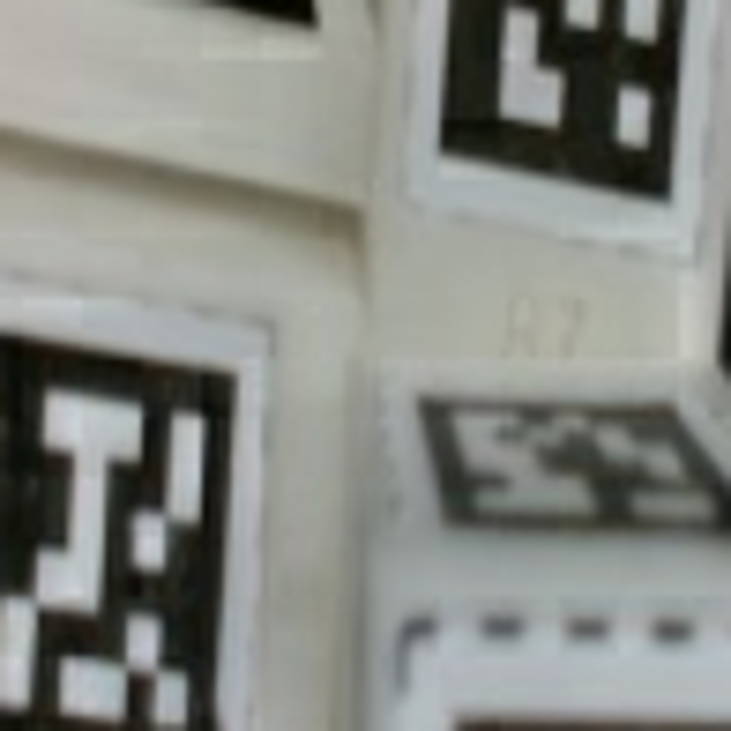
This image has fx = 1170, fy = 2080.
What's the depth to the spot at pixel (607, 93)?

Approximately 97 millimeters

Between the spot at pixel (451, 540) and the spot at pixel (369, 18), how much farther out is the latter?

Approximately 40 millimeters

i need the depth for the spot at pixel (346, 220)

Approximately 107 millimeters

